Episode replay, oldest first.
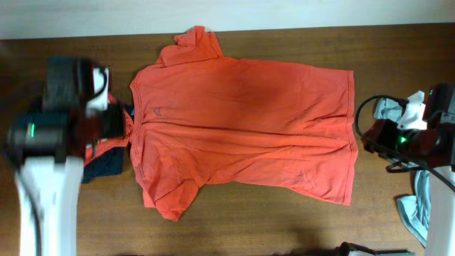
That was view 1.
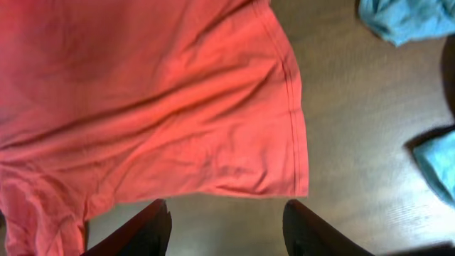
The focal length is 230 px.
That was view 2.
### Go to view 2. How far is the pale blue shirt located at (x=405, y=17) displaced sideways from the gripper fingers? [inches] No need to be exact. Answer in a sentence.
The side offset from the fingertips to the pale blue shirt located at (x=405, y=17) works out to 8 inches right.

